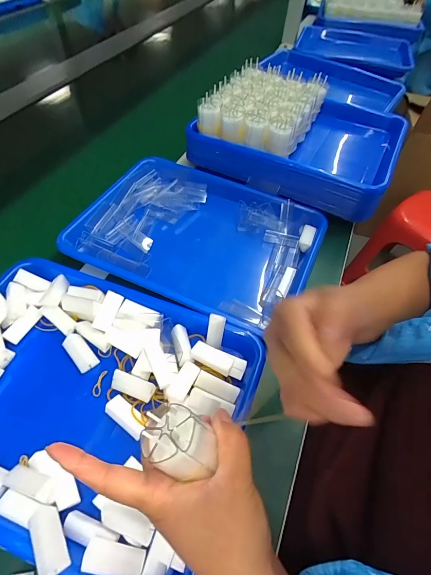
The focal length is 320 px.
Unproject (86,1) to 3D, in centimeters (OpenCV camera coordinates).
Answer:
(-70.1, -154.8, 172.0)

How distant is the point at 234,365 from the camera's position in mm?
344

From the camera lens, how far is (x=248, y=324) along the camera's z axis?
0.378 metres

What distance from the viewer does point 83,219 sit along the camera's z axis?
0.465m

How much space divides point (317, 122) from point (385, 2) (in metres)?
0.811

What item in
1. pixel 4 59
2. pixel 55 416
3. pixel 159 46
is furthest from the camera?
pixel 159 46

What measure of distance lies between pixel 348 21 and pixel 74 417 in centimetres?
143.6

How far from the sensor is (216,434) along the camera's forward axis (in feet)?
0.693

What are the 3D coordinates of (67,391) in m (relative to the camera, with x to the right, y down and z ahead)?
(-0.158, 0.111, 0.338)

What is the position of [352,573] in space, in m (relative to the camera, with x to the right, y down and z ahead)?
(0.092, 0.191, 0.212)

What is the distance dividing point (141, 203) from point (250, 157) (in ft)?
0.620

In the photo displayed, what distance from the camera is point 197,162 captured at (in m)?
0.556

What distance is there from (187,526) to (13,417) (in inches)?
9.18

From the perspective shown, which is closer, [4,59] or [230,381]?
[230,381]

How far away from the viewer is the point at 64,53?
1325 mm

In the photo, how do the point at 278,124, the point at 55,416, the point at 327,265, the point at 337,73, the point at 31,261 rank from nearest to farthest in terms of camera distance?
the point at 55,416 → the point at 31,261 → the point at 278,124 → the point at 327,265 → the point at 337,73

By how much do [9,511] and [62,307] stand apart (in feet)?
0.646

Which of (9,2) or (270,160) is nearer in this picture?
(270,160)

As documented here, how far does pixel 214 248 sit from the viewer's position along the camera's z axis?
47.7 centimetres

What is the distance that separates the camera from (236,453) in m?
0.203

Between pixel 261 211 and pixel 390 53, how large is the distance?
3.101ft

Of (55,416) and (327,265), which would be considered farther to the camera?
(327,265)

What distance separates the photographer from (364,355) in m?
0.326
